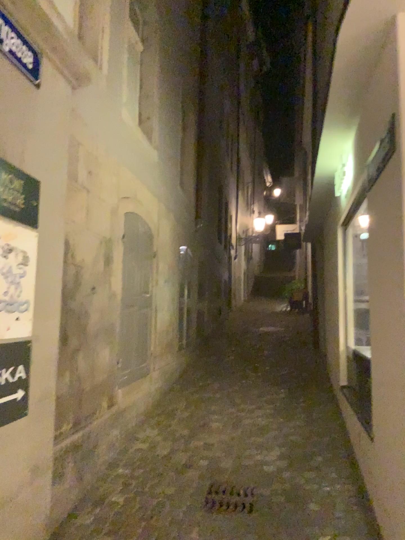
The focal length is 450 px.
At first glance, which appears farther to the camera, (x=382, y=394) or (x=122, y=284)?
(x=122, y=284)

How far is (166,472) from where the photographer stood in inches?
147

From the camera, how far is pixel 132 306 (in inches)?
191

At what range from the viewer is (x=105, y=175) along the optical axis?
13.0 feet

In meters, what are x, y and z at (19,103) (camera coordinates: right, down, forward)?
(-0.95, -0.84, 2.35)

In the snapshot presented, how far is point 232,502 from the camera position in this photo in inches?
130

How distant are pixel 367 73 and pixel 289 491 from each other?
2.98 metres

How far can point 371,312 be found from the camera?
2822 mm

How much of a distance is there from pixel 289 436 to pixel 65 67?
3.77 metres

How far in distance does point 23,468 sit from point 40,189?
154cm

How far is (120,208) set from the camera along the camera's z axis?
14.3 ft

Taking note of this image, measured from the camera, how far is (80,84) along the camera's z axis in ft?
10.1

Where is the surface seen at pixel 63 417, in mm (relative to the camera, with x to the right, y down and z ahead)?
(-950, 1055, 3109)

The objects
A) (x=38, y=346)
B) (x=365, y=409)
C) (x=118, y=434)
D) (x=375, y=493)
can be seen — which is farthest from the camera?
(x=118, y=434)

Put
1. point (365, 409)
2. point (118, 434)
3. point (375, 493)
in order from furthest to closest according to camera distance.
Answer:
point (118, 434), point (365, 409), point (375, 493)

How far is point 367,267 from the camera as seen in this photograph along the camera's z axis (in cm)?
293

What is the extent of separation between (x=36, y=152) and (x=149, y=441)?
2.96m

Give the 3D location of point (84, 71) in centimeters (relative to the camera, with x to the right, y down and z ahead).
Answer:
(-80, -131, 308)

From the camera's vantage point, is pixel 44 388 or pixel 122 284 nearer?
pixel 44 388

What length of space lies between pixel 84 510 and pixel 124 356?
1.67 metres

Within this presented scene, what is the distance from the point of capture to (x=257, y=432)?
4.61 m

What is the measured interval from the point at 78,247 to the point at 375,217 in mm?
2045

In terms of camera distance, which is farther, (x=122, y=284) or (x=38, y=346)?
(x=122, y=284)
